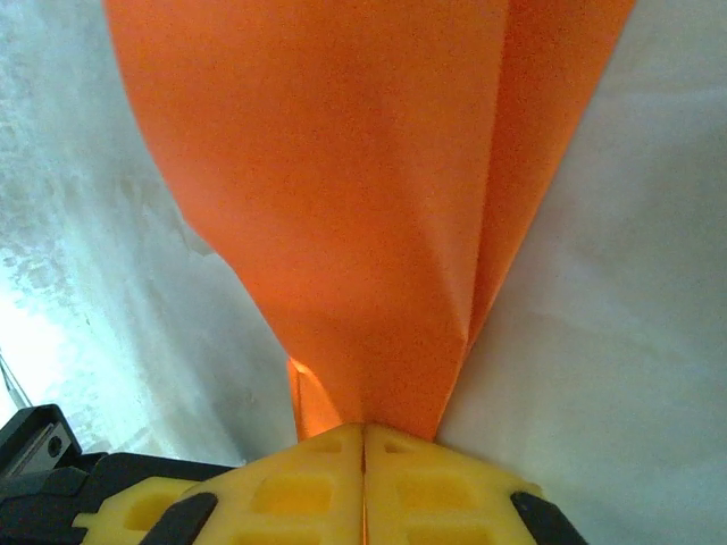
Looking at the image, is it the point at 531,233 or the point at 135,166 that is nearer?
the point at 531,233

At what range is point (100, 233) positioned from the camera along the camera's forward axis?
0.592ft

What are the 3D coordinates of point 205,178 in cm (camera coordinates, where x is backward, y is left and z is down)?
(-9.3, 3.3, -2.0)

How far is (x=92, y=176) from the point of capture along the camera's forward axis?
169 mm

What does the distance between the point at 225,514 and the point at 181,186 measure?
0.071 meters

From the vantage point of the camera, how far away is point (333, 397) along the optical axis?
0.094 metres

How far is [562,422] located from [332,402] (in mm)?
48

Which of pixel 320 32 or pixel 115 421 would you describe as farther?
pixel 115 421

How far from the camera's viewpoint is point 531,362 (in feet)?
0.212

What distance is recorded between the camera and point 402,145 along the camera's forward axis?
0.201 ft

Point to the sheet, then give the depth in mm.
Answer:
(341, 204), 72 mm

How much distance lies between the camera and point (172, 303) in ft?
0.485

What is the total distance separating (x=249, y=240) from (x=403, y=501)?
0.184 ft

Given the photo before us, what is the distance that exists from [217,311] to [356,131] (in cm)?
8.1

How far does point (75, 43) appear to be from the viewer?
148mm

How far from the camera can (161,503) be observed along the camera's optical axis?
10.7cm

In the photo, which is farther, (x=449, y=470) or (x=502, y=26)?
(x=449, y=470)

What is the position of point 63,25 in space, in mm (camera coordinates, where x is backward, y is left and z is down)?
(-151, 103, -86)
